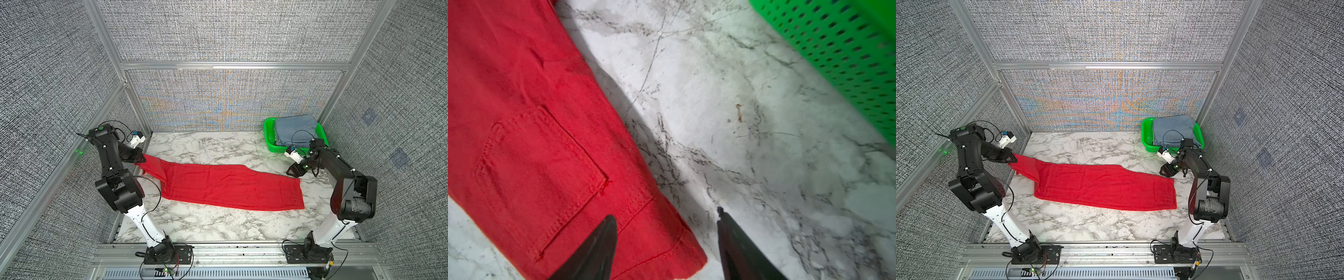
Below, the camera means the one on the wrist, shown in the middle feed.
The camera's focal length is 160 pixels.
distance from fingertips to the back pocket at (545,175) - 14 centimeters
